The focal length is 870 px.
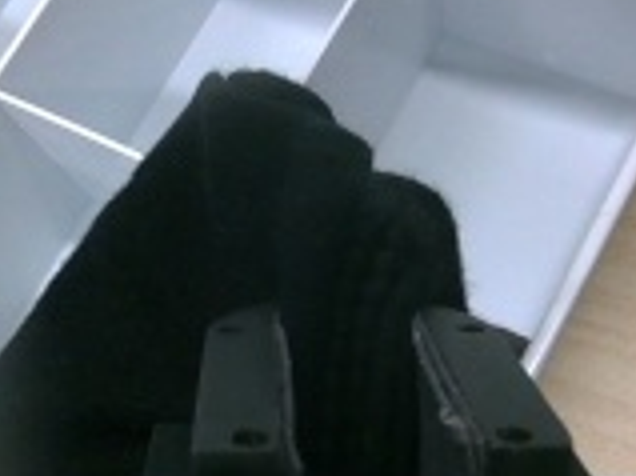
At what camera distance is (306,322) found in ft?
0.342

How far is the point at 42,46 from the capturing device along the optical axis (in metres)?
0.191

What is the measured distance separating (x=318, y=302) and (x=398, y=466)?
0.022 m

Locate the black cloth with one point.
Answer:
(122, 326)

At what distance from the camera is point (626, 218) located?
0.206m

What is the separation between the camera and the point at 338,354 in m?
0.103

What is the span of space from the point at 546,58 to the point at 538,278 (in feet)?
0.181

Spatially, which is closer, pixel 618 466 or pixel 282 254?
pixel 282 254

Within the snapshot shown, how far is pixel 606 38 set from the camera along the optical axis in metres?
0.204

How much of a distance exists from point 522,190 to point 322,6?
7.5 centimetres

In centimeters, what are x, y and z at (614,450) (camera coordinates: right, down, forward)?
(6.4, 4.6, 18.7)

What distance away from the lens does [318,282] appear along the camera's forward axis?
105 millimetres

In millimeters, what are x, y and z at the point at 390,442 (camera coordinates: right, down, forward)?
(8, 24, 100)

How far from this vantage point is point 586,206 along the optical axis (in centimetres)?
20.8

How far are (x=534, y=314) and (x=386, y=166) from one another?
5.2 centimetres

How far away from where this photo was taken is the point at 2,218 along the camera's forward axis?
199 mm
